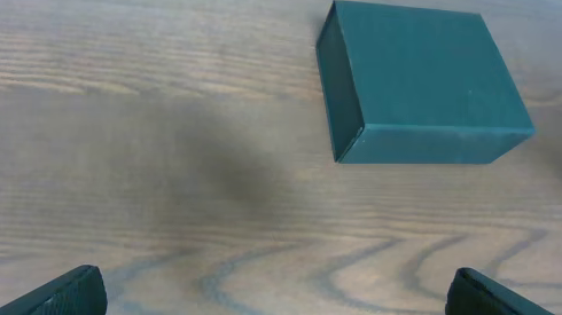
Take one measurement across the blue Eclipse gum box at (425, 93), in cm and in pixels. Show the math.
Actual span ≈ 18.9 cm
Endpoints: (425, 9), (425, 163)
Span in pixels = 163 - 9 = 154 px
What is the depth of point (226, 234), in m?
0.372
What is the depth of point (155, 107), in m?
0.423
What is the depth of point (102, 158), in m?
0.383
